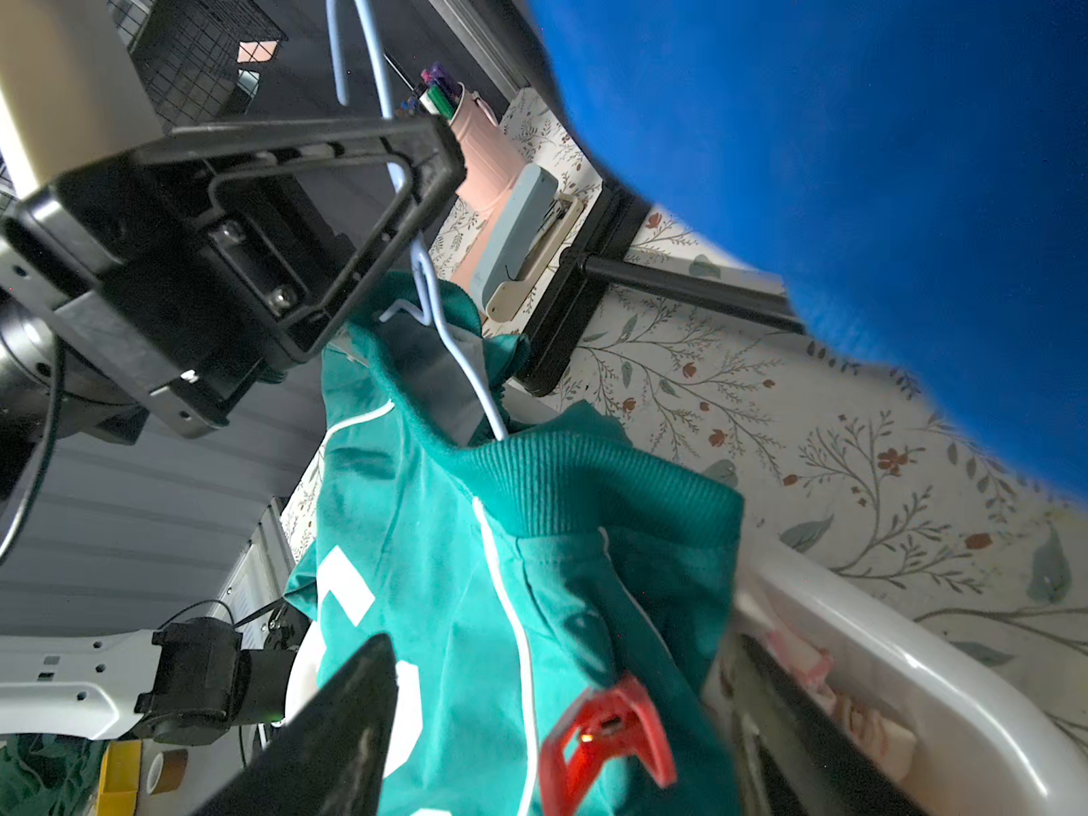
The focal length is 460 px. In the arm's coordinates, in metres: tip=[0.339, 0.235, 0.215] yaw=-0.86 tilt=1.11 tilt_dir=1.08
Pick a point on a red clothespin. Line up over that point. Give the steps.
Red clothespin: pixel (610, 721)
Going straight down, the gripper lands at: (676, 669)
Gap right in the image ≈ -0.011 m
Gap up in the image ≈ -0.011 m
Image right, in the arm's axes = (cos(yaw), sin(yaw)) = (cos(-0.86), sin(-0.86)) = (0.652, -0.758)
Image up, in the arm's axes = (-sin(yaw), cos(yaw)) = (0.758, 0.652)
Move = gap right · image right + gap up · image up = -0.011 · (0.652, -0.758) + (-0.011) · (0.758, 0.652) = (-0.016, 0.001) m
Target = tip + move = (0.339, 0.235) + (-0.016, 0.001) = (0.323, 0.236) m
Distance to move = √((-0.016)² + 0.001²) = 0.016 m
Already lined up (within 0.02 m)? 0.016 < 0.02, so yes
